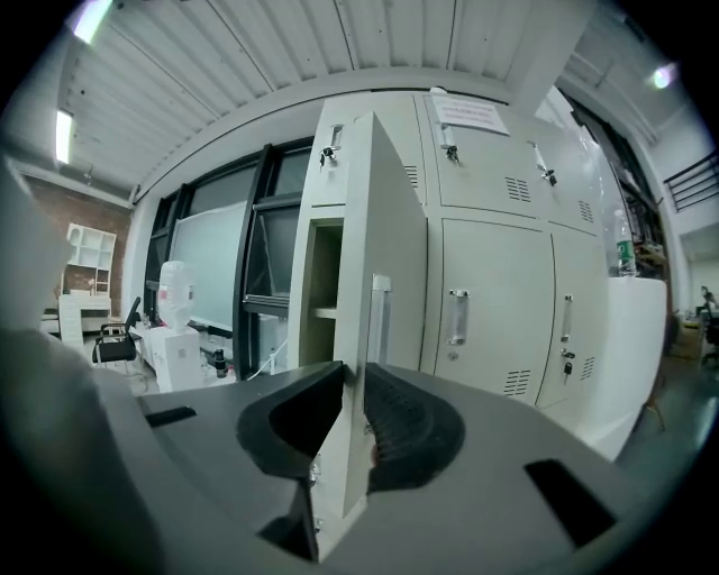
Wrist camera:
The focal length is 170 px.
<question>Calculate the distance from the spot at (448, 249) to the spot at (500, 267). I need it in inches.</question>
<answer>4.7 in</answer>
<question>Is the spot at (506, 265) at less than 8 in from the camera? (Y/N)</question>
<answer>N</answer>
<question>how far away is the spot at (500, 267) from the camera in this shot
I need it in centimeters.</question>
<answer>28.9 cm</answer>
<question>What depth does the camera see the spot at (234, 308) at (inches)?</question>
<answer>47.1 in</answer>
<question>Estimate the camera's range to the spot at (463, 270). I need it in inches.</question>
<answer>12.0 in</answer>
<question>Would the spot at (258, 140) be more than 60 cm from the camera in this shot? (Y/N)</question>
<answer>Y</answer>
